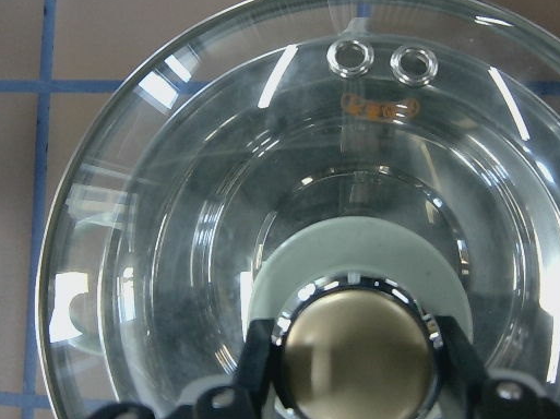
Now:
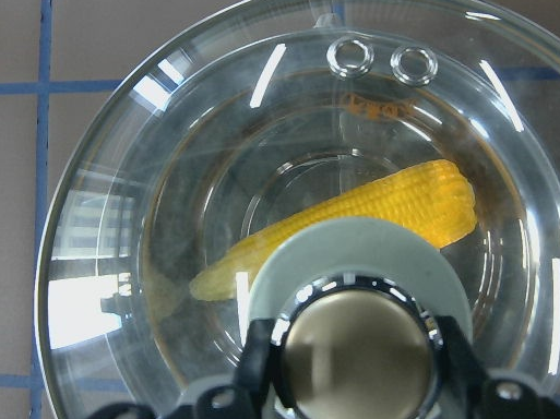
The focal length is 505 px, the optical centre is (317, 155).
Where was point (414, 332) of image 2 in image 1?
moved
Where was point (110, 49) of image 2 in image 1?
[117, 47]
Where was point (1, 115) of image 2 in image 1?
out of view
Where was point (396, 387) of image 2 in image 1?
moved
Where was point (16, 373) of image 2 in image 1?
[7, 390]
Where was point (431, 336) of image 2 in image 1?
moved
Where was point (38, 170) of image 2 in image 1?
[37, 175]
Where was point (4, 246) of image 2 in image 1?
out of view
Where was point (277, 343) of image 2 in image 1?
moved
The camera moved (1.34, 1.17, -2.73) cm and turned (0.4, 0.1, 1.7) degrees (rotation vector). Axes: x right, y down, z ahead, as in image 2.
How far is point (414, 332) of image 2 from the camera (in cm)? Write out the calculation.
Match in image 1: it moved, so can't triangulate
Estimated depth: about 13.4 cm
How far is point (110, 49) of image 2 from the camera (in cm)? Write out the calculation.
Match in image 1: (117, 47)
Lens distortion: small
With the camera's turn undone = (117, 47) rotated by (-0.4, -0.1, -1.7) degrees = (113, 57)
Parallax in y = 57 - 49 = 8 px, too small to triangulate
Estimated depth: about 41.4 cm
